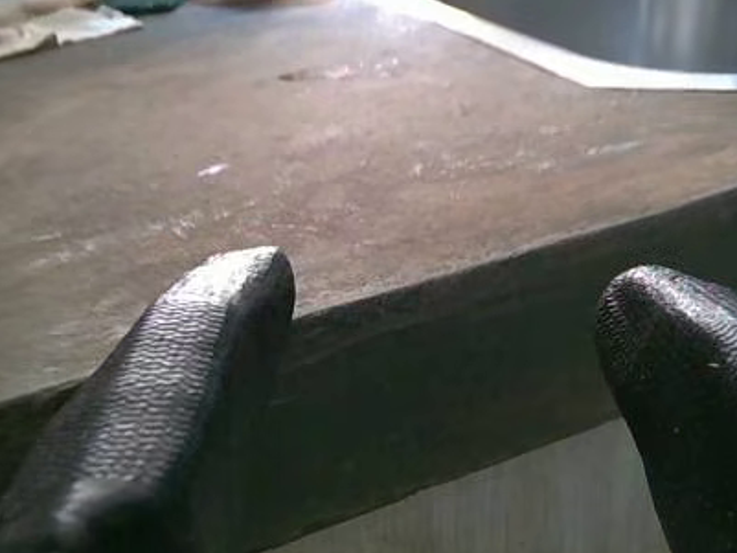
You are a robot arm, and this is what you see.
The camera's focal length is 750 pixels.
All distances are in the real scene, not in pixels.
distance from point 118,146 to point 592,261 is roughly 8.5 inches
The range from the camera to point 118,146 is 13.0 inches.
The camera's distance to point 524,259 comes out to 8.3 inches.
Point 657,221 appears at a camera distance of 8.7 inches.
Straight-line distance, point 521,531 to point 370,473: 4.5 inches.
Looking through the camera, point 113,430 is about 2.5 inches away.
